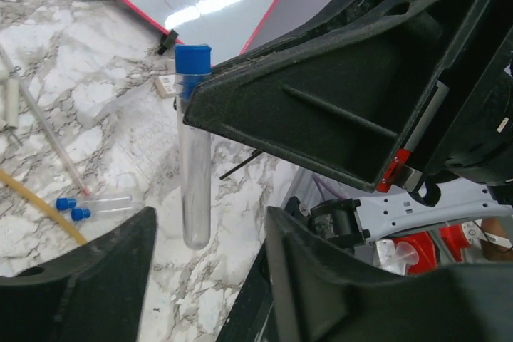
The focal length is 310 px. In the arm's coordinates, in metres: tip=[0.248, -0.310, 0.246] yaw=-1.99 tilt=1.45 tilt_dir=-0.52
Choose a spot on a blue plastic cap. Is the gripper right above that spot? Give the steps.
Blue plastic cap: pixel (192, 55)
Where the gripper would land: (212, 213)
Gap right in the picture ≈ -0.048 m
Gap up in the picture ≈ 0.029 m
Picture right, in the arm's axes = (cos(yaw), sin(yaw)) = (cos(-1.99), sin(-1.99)) = (-0.407, -0.913)
Picture up, in the arm's axes = (-sin(yaw), cos(yaw)) = (0.913, -0.407)
Move = gap right × picture right + gap up × picture up = -0.048 × (-0.407, -0.913) + 0.029 × (0.913, -0.407) = (0.046, 0.032) m
Target = tip + move = (0.248, -0.310) + (0.046, 0.032) = (0.294, -0.278) m
Length of the move = √(0.046² + 0.032²) = 0.056 m
Lined up (within 0.02 m)? 0.056 ≥ 0.02, so no
